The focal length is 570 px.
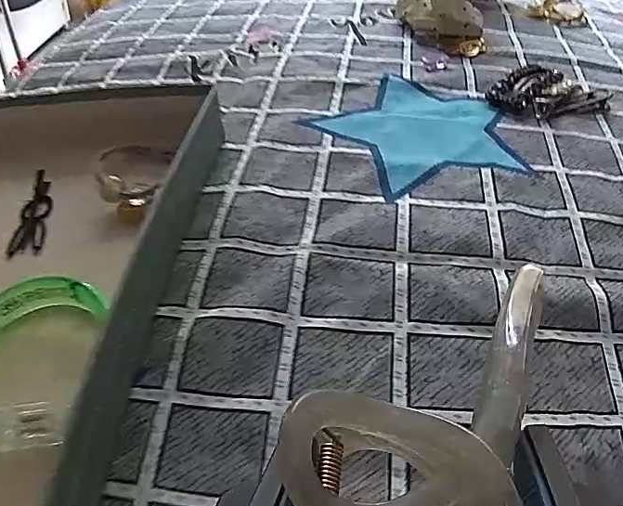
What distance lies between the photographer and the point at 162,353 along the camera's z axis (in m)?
0.22

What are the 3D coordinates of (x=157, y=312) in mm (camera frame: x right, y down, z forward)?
(-65, 24, 235)

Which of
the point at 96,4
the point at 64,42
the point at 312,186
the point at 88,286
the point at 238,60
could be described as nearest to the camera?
the point at 88,286

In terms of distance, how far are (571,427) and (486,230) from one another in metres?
0.10

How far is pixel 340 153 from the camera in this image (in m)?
0.31

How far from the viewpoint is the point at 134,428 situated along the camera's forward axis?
19.7cm

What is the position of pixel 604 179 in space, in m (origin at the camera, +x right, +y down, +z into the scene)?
(0.161, -0.043, 0.288)

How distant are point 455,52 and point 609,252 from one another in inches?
8.49

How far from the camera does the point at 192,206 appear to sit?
0.902 feet

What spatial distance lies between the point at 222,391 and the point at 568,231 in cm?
17.7

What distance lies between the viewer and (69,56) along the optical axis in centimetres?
43.5

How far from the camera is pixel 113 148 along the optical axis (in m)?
0.32

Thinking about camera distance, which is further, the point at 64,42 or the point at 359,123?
the point at 64,42

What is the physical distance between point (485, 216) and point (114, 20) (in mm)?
400

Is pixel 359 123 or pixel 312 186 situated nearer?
pixel 312 186

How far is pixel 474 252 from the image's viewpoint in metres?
0.25

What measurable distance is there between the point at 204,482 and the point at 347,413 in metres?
0.10

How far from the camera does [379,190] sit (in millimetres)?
285

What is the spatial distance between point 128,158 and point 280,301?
0.13 metres

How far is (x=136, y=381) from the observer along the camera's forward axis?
8.32 inches

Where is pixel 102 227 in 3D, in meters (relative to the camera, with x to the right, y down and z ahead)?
(-0.104, -0.014, 0.270)

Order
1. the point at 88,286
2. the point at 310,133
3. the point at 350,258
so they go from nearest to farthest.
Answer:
1. the point at 88,286
2. the point at 350,258
3. the point at 310,133
